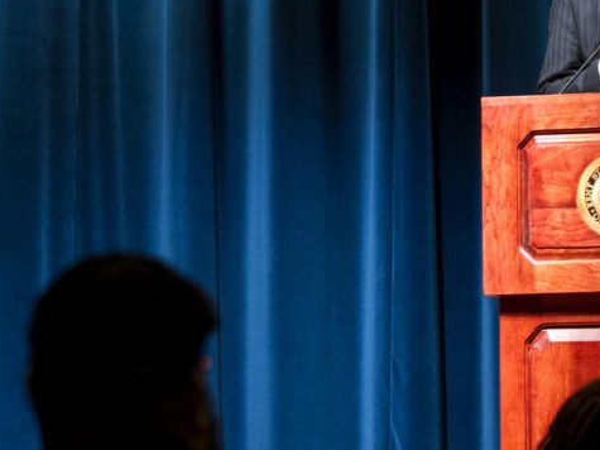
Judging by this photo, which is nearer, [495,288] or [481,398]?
[495,288]

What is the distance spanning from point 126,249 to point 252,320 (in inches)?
22.1

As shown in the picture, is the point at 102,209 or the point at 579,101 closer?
the point at 579,101

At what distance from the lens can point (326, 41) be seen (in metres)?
11.4

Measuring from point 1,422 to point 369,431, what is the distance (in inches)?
56.5

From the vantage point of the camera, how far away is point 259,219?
11293 mm

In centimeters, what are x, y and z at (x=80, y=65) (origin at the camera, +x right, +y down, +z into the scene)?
(-81, -59, 1169)

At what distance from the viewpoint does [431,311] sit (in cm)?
1096

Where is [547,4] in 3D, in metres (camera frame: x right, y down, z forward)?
(0.87, -0.78, 11.11)

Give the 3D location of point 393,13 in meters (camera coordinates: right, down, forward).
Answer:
(0.33, -0.75, 11.19)

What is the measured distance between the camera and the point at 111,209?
11.6 meters

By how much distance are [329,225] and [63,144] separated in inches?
42.0

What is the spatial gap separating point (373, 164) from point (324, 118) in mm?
345

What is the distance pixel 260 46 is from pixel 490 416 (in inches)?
63.0

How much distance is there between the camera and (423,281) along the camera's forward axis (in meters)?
11.0

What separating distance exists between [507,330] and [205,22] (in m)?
4.99

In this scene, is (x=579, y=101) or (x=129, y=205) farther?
(x=129, y=205)

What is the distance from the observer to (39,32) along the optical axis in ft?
38.5

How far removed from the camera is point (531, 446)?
6.60 m

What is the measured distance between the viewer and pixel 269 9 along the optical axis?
11.4 meters

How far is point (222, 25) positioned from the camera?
38.0 ft
